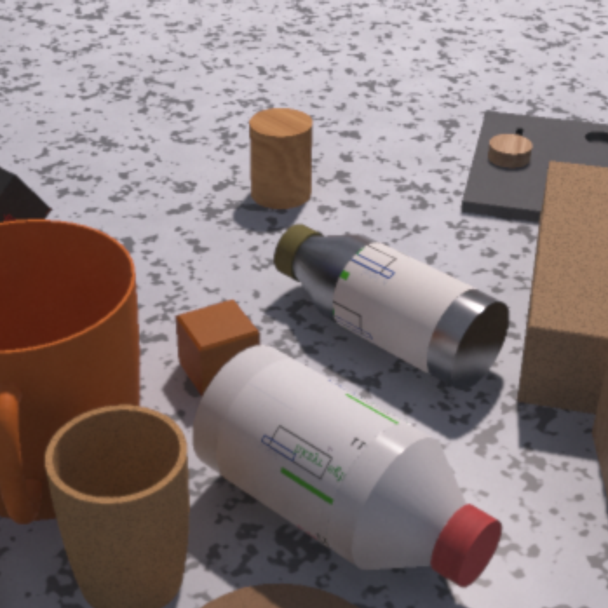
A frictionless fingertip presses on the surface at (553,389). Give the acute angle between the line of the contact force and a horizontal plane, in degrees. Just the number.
0
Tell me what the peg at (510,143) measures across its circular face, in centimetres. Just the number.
2.8
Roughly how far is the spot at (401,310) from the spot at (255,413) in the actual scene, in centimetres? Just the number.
11.9
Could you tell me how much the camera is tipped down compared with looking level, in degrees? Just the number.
36
